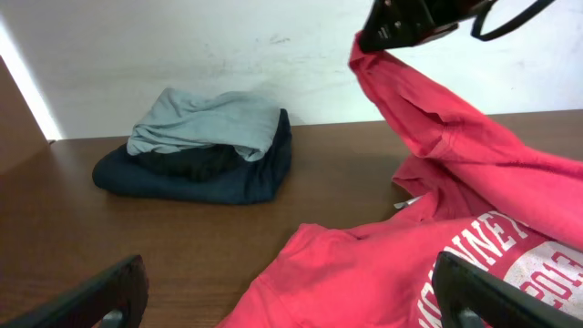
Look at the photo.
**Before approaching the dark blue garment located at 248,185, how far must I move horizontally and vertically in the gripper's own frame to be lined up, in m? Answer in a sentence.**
The sideways and vertical offset from the gripper's axis to the dark blue garment located at 248,185 is 0.058m to the left and 0.128m down.

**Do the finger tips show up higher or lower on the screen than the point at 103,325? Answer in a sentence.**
The finger tips are higher in the shot.

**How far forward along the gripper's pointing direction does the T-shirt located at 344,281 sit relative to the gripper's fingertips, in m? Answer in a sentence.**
Along where the gripper points, the separation between its tips and the T-shirt located at 344,281 is 0.118m.

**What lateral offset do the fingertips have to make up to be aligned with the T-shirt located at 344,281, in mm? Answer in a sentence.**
Measured sideways from the fingers, the position of the T-shirt located at 344,281 is 47mm to the right.

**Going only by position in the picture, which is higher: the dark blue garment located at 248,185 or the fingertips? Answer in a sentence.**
The dark blue garment located at 248,185 is higher in the picture.

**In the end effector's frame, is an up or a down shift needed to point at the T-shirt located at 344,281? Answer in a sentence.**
In the gripper's own frame, the vertical direction toward the T-shirt located at 344,281 is down.

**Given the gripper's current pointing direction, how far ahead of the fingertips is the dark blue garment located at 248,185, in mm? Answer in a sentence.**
Measured along the approach axis, the fingertips are short of the dark blue garment located at 248,185 by 274mm.

